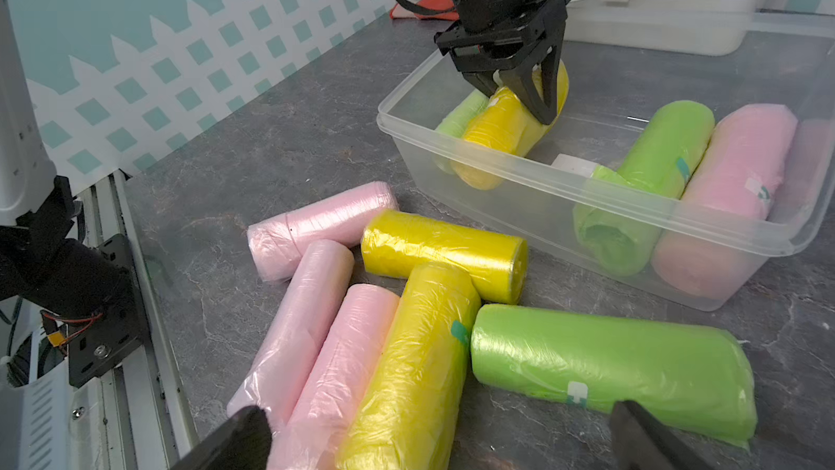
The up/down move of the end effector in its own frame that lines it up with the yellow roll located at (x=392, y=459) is 0.09 metres down.
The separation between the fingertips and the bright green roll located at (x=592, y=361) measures 0.13 metres.
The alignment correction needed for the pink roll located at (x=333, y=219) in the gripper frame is 0.10 metres left and 0.05 metres down.
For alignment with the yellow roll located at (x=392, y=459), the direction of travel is left.
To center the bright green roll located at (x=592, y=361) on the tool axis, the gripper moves 0.09 metres right and 0.06 metres down.
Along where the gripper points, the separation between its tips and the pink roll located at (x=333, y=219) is 0.23 metres.
